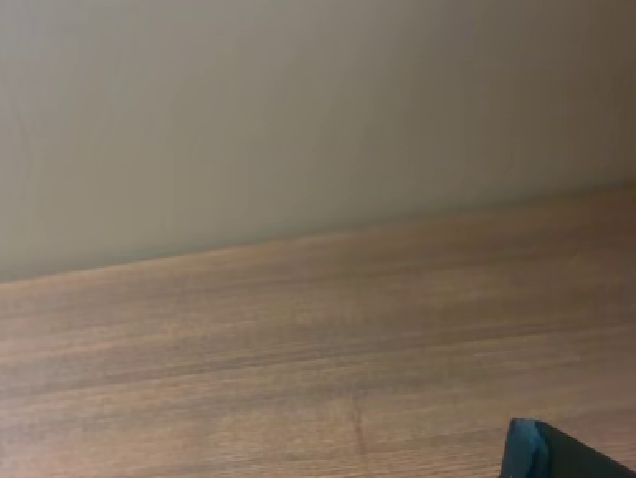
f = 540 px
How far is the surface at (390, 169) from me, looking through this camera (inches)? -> roughly 25.2 in
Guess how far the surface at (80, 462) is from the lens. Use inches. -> roughly 13.3 in
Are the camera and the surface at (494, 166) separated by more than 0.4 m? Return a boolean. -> true
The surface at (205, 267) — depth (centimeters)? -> roughly 58.7 cm
